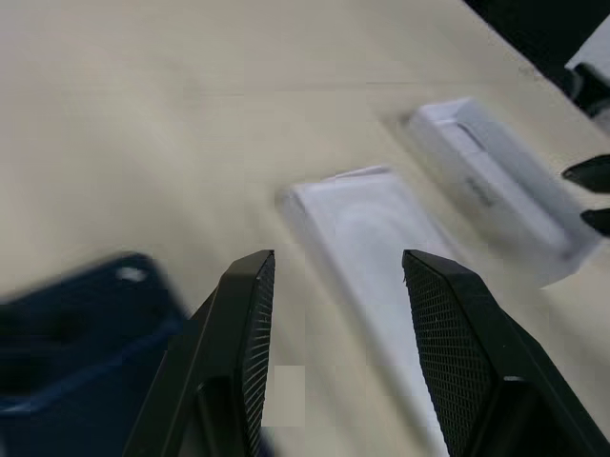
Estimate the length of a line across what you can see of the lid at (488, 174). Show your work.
Physical span ~ 18.5 cm
Edge pixels: (421, 106), (579, 266)
Span in pixels = sqrt((579 - 421)**2 + (266 - 106)**2) = 225 px
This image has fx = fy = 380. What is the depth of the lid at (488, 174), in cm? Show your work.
Depth = focal length * physical span / span in pixels = 380 * 18.5 / 225 = 31.2 cm
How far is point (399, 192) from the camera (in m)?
0.277
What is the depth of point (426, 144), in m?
0.324
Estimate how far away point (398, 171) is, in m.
0.291
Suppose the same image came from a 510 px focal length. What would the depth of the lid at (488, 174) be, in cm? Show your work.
Depth = focal length * physical span / span in pixels = 510 * 18.5 / 225 = 41.9 cm
